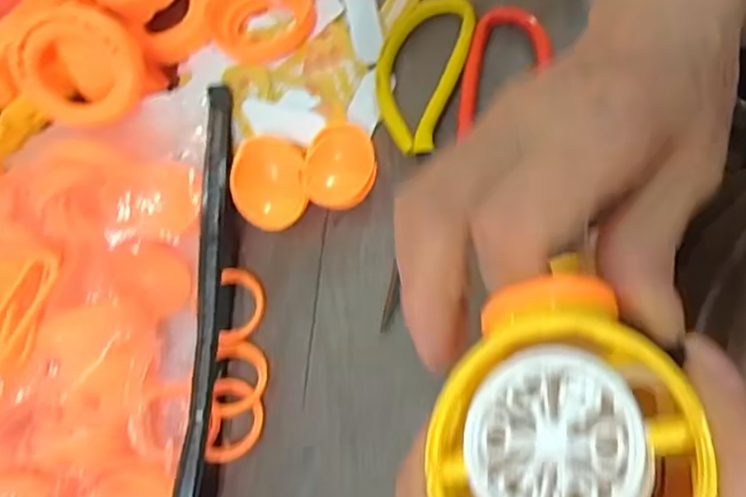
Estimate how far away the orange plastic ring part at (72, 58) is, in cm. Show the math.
Endpoints: (10, 64), (147, 64)
Real size ~ 6.9 cm
Size in the image = 147 - 10 = 137 px
Focal length ~ 600 px
Distance from the camera = focal length * real size / size in the image = 600 * 6.9 / 137 = 30.2 cm
